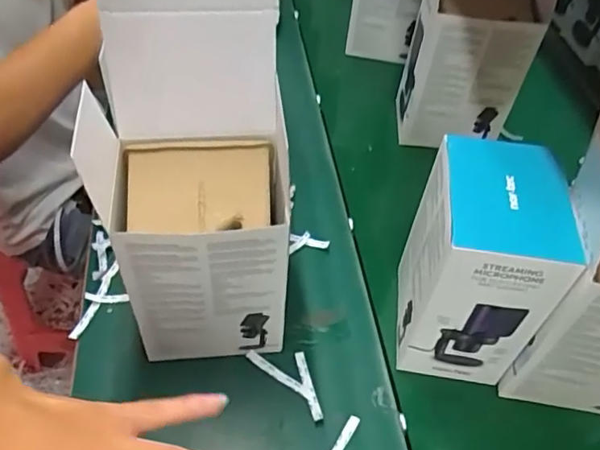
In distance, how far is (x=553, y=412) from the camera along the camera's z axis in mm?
629

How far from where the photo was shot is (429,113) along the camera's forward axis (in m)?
0.841

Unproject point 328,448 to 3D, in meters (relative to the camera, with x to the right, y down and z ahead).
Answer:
(0.029, 0.230, 0.569)

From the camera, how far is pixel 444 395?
0.665m

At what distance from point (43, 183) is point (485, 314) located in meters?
0.735

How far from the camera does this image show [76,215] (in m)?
0.953

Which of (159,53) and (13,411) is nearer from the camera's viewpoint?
(13,411)

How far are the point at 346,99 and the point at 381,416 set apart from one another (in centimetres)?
66.2

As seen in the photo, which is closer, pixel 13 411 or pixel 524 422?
pixel 13 411

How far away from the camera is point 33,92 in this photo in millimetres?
587

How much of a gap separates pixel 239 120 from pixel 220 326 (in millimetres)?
212

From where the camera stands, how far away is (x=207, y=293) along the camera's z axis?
0.523 m

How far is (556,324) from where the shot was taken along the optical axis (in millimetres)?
508

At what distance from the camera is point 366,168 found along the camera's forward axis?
107.3cm

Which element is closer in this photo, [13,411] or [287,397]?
[13,411]

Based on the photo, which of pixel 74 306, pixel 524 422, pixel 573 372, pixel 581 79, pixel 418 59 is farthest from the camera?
pixel 74 306

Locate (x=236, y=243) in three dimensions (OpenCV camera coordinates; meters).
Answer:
(-0.053, 0.016, 0.465)

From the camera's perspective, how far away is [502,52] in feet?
2.420

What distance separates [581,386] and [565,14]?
801 mm

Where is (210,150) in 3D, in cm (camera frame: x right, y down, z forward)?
(-8.4, -7.0, 52.1)

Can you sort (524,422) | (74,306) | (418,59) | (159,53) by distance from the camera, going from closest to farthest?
(159,53) → (524,422) → (418,59) → (74,306)

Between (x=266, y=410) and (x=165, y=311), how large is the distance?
15.8 cm

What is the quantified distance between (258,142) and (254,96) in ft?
0.157
